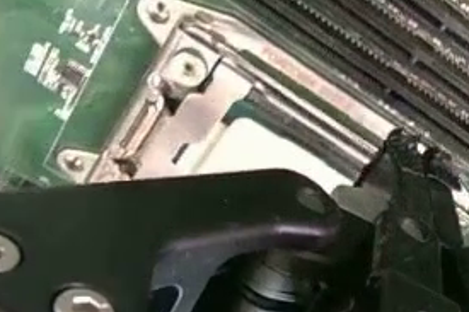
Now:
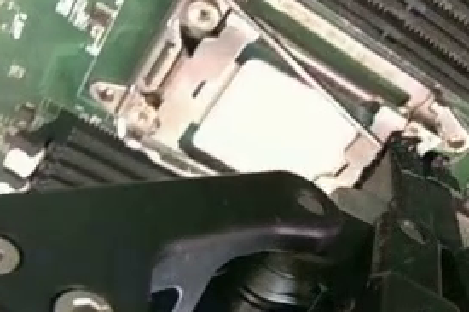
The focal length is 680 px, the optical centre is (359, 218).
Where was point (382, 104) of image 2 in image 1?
hidden
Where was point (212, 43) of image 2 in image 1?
[196, 101]
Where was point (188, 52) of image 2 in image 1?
[169, 111]
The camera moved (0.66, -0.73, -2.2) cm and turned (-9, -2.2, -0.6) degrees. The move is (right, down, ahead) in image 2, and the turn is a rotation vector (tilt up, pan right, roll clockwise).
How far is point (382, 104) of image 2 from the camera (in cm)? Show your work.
Same point in image 1: hidden, so can't triangulate
Estimated depth ~ 19.3 cm
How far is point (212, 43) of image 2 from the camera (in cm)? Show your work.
Same point in image 1: (196, 101)
Lens distortion: small
Corrected for the turn = (196, 101) rotated by (9, 2.2, 0.6) degrees = (219, -13)
Parallax in y = -13 - 43 = -56 px
Pixels from centre = -13 - 218 = -231 px
Depth = (focal length * move down - pixels from centre * move ahead) / parallax = (680 * (-0.73) - (-231) * (-2.2)) / (-56) = (-496.4 - 508.2) / (-56) = -1004.6 / (-56) = 17.9 cm
